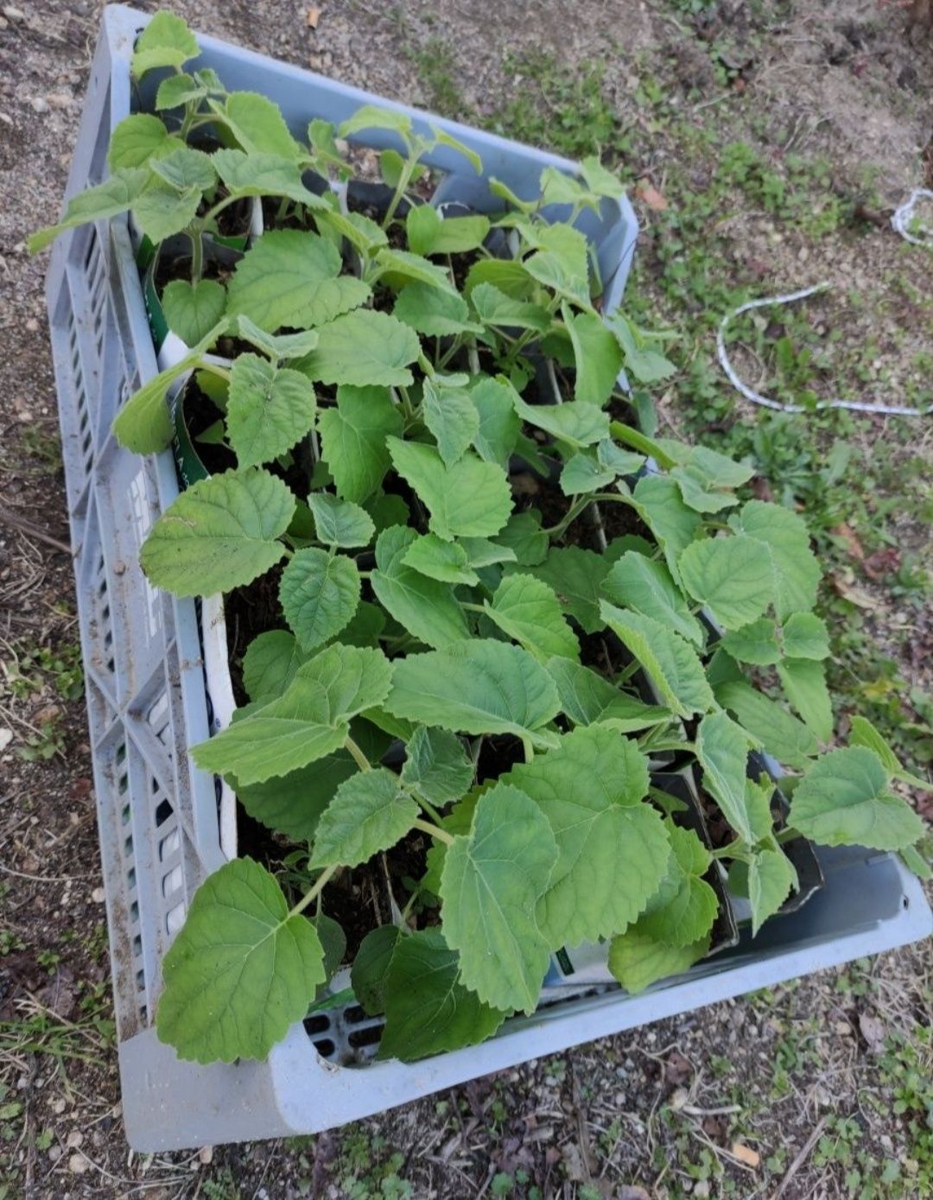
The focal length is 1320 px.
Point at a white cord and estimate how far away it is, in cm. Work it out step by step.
Position in the image: (776, 403)
Endpoints: (720, 323), (924, 414)
Span in pixels = sqrt((924 - 720)^2 + (414 - 323)^2) = 223 px
Actual span ≈ 20.6 cm
Depth = focal length * actual span / span in pixels = 1320 * 20.6 / 223 = 121.9 cm
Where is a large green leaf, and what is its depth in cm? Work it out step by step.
Position in the image: (500, 898)
Endpoints: (498, 1006), (500, 783)
Span in pixels = sqrt((500 - 498)^2 + (1006 - 783)^2) = 223 px
Actual span ≈ 10.5 cm
Depth = focal length * actual span / span in pixels = 1320 * 10.5 / 223 = 62.2 cm
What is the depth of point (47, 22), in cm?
109.4
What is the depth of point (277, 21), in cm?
118.9
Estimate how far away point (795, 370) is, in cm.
124.3
